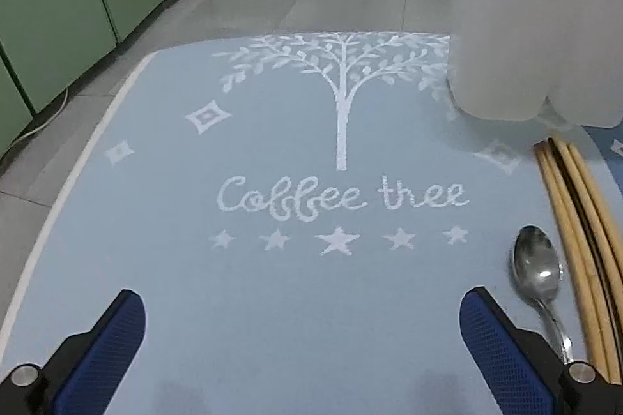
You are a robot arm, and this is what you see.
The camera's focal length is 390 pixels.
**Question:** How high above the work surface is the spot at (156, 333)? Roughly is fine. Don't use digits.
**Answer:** zero centimetres

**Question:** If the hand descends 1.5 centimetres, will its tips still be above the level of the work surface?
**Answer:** yes

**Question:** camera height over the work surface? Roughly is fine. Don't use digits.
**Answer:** sixteen centimetres

